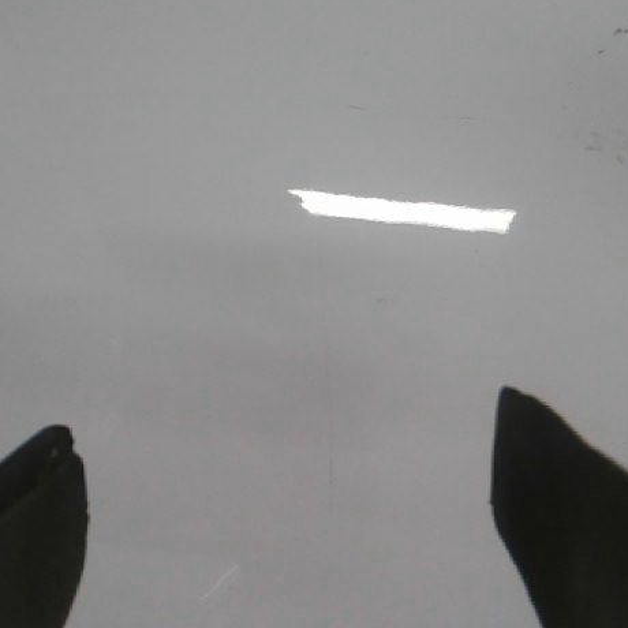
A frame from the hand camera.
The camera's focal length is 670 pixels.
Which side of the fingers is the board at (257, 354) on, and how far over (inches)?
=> left by 0.6 in
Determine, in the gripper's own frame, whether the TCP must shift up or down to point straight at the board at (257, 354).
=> down
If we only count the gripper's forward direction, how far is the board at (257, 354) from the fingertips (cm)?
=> around 22.3 cm
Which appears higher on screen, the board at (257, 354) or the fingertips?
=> the board at (257, 354)
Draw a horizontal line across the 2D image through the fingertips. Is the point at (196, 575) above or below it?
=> below
